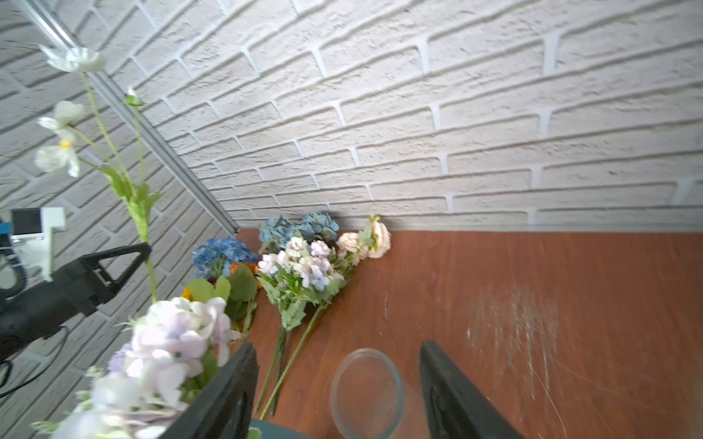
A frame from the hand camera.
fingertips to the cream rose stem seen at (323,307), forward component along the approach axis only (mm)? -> About 320 mm
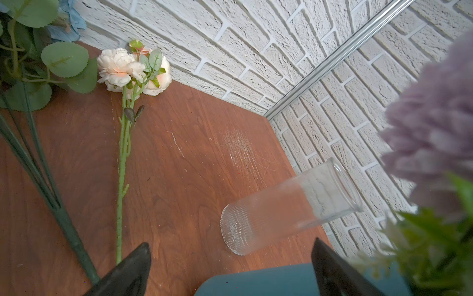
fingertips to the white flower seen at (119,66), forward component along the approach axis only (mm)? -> About 224 mm
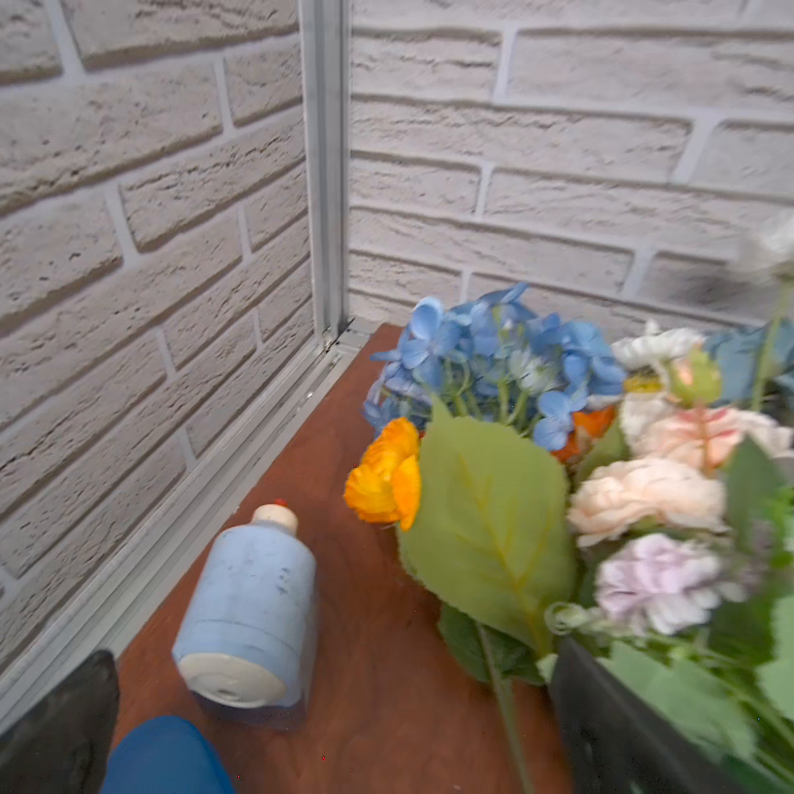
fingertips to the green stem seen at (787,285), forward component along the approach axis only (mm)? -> About 232 mm
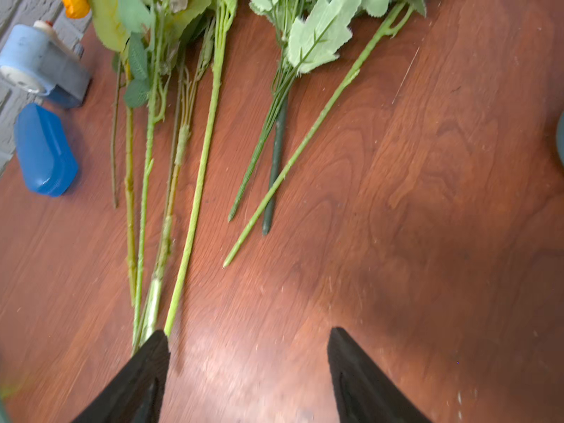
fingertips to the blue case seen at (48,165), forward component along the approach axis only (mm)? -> About 227 mm
